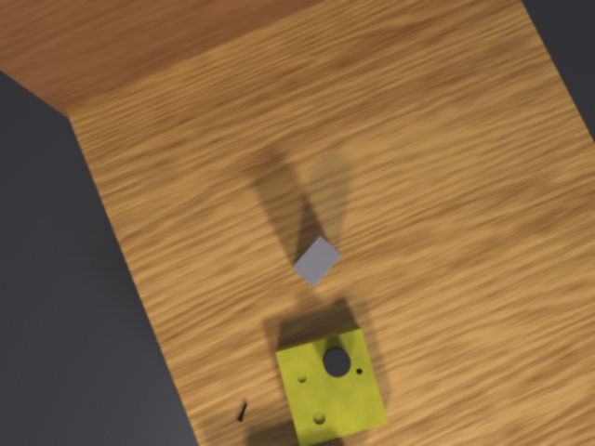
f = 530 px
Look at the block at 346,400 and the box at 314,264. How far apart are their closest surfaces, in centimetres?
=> 8 centimeters
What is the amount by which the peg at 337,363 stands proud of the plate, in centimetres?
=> 3 centimeters
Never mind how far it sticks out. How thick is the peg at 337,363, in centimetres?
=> 4 centimeters
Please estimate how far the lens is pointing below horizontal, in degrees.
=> 83 deg
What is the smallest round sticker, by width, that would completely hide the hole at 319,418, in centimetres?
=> 2 centimeters
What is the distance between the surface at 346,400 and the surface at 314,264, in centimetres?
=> 21 centimeters
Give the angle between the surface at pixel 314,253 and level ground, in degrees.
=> 0 deg
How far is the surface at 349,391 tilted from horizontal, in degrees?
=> 0 deg
